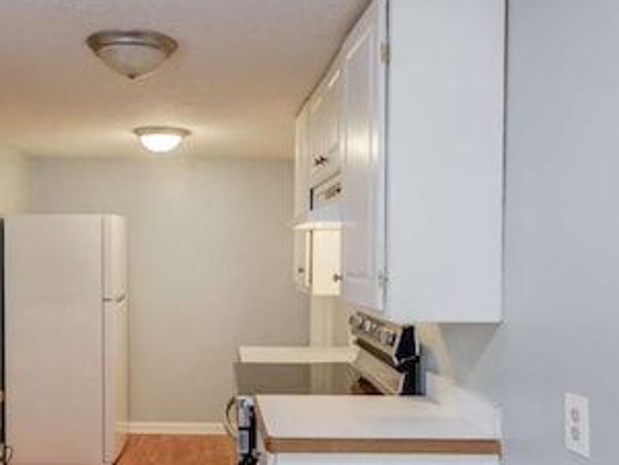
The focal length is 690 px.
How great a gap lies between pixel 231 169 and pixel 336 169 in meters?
2.94

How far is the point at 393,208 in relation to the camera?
193 centimetres

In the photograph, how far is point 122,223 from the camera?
475cm

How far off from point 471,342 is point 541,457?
492mm

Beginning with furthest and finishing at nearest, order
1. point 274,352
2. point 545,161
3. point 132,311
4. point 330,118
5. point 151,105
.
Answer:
1. point 132,311
2. point 274,352
3. point 151,105
4. point 330,118
5. point 545,161

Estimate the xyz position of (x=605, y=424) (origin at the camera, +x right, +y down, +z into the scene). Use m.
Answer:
(0.59, 0.39, 1.49)

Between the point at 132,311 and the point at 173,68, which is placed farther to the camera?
the point at 132,311

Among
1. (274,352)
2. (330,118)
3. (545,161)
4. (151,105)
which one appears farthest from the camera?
(274,352)

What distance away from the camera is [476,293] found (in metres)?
1.96

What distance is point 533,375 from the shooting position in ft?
5.89

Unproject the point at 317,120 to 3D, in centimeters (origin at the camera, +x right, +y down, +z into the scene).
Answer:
(2, -46, 298)

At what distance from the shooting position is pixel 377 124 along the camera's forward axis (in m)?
1.97

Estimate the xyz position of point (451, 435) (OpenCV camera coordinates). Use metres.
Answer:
(0.39, 0.57, 1.99)

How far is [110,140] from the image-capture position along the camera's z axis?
4.33 meters

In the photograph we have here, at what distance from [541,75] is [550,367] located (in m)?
0.70

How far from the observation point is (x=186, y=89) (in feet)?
10.0

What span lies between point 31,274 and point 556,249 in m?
3.63

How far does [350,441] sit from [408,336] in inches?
28.6

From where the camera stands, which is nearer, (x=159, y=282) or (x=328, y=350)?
(x=328, y=350)

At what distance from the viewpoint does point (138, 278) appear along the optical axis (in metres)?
5.27

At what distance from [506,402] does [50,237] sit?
340cm

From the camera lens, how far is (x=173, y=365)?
528 cm

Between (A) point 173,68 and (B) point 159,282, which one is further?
(B) point 159,282
